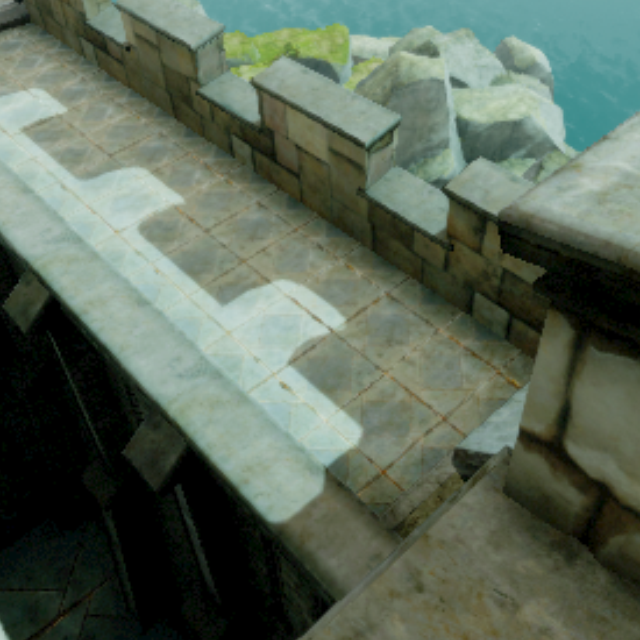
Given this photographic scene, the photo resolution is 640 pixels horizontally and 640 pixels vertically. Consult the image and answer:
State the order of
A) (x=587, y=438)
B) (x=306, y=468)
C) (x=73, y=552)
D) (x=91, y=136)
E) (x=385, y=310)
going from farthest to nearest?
(x=73, y=552)
(x=91, y=136)
(x=385, y=310)
(x=306, y=468)
(x=587, y=438)

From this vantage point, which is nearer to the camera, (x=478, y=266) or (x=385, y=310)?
(x=478, y=266)

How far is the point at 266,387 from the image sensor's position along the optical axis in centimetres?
900

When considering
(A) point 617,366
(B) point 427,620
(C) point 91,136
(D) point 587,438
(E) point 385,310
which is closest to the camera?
(A) point 617,366

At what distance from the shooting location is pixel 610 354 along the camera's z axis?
3.81 ft

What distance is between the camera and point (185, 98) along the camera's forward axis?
12.4 m

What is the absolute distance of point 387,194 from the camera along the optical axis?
974 cm

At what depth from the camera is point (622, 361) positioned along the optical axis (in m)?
1.15

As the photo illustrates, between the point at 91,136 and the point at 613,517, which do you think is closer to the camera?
the point at 613,517

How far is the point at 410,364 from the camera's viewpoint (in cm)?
914

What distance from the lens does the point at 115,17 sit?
13.6 m

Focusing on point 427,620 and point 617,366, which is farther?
point 427,620

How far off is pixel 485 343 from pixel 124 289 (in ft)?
15.0

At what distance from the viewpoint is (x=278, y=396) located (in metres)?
8.90

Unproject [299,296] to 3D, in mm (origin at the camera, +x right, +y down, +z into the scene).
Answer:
(-287, -343, 9972)

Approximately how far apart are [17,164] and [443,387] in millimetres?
8183

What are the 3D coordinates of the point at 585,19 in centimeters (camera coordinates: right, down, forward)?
(2123, -2421, 5883)

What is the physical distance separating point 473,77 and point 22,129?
884 inches

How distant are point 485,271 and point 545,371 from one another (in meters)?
7.80

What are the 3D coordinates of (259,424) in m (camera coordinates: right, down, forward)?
(-0.64, 1.08, 7.93)

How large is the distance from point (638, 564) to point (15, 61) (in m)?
16.1

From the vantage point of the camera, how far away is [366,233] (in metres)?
10.4

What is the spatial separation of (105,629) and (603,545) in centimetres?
1762
